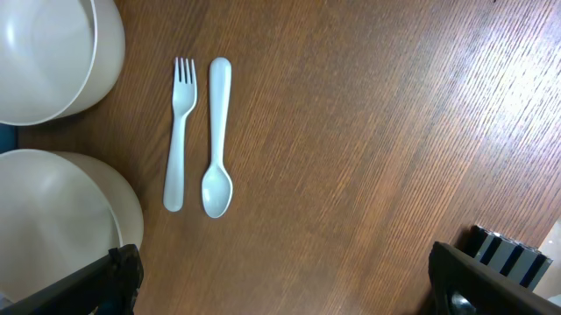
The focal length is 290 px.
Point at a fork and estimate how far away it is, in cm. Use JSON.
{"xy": [184, 100], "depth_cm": 29.0}
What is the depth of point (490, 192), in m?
0.269
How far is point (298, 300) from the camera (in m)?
0.313
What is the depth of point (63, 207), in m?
0.330
